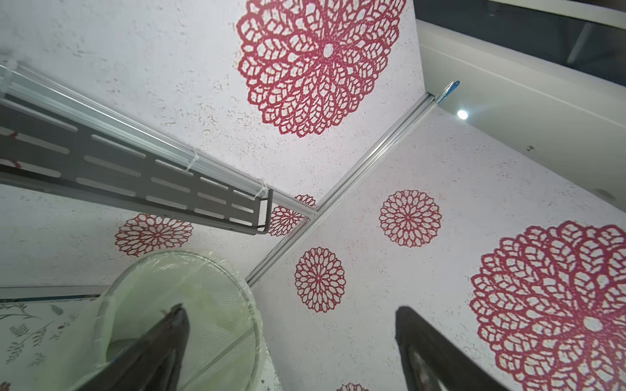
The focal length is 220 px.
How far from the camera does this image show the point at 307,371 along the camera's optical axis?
0.732 meters

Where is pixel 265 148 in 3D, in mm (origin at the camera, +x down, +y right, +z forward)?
(-104, -72, 536)

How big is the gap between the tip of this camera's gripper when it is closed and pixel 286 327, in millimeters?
839

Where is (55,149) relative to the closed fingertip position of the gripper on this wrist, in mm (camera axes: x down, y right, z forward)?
(-108, -320, 199)

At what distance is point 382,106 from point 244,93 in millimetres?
416

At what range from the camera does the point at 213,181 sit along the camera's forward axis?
1.602ft

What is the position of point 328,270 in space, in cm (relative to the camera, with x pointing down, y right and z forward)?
(25.4, 12.0, 77.7)

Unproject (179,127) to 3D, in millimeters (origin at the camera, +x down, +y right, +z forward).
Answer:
(-117, -216, 412)

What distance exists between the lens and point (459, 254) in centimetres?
57.1

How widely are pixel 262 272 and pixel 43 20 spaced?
33.70 inches

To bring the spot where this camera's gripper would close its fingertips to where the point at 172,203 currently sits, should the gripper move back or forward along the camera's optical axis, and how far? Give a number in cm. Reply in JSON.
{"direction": "forward", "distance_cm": 31.4}

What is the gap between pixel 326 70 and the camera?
0.473 metres

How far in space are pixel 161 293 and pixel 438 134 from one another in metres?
0.826

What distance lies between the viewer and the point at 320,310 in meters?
0.761

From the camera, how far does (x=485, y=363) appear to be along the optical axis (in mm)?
499

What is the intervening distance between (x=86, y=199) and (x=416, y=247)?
0.739 meters

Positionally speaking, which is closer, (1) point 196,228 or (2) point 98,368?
(2) point 98,368

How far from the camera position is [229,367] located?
0.416m

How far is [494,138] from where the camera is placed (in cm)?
58.8

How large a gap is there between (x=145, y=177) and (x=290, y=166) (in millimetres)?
347

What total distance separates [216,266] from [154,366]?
0.429 meters

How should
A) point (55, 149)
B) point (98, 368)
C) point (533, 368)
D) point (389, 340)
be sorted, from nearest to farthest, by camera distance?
point (98, 368)
point (55, 149)
point (533, 368)
point (389, 340)

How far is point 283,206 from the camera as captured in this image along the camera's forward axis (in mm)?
687

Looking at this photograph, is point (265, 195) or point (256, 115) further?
point (265, 195)

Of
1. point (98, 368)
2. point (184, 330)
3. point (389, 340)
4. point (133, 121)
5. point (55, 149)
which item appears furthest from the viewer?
point (389, 340)

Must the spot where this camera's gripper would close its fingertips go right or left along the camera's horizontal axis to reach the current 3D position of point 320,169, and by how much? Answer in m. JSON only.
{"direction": "right", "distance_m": 0.079}

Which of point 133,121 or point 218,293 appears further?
point 218,293
